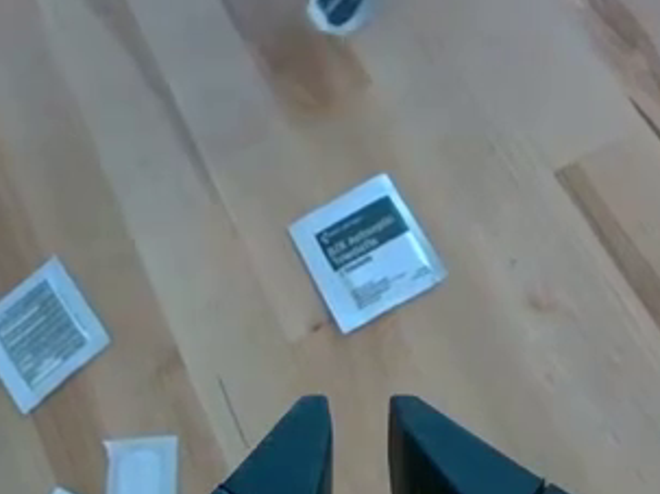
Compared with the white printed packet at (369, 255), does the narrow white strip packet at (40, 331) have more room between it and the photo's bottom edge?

no

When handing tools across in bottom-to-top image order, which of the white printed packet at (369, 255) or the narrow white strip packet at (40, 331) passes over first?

the narrow white strip packet

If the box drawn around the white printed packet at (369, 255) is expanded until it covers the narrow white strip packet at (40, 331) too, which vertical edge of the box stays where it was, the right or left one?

right

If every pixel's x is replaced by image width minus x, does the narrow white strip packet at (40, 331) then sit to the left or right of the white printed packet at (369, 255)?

right

